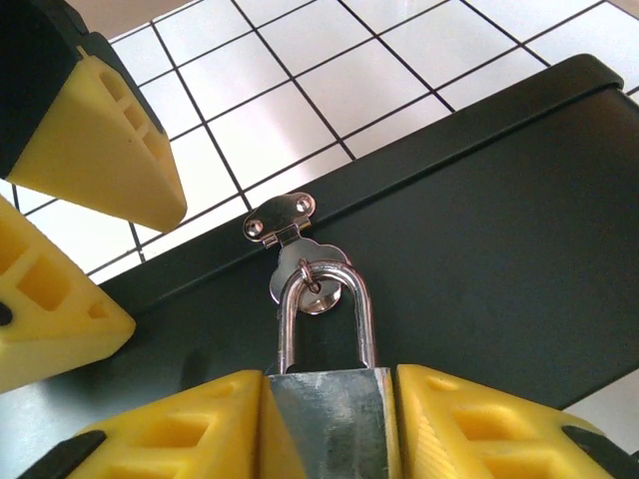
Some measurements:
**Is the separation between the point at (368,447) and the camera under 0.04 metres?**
No.

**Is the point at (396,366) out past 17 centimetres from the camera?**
No.

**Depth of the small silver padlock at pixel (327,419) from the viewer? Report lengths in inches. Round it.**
3 inches.

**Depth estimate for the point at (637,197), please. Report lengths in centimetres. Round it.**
11 centimetres.

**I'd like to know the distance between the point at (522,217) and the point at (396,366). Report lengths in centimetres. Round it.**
5 centimetres.

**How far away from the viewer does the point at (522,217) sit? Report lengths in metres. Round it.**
0.11 metres.

